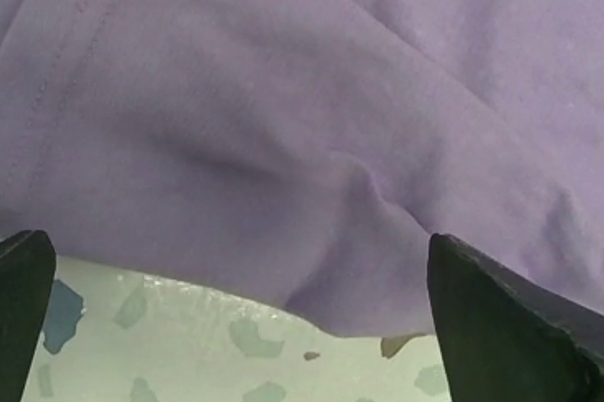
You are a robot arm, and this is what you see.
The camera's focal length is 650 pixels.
- Does the purple cloth @ column 331, row 2 lie left or right of the jaws?
[A] right [B] left
- [A] right
- Tool tip moves 100 mm along its heading. Still short of the purple cloth @ column 331, row 2 afterwards?
[A] Yes [B] No
- [B] No
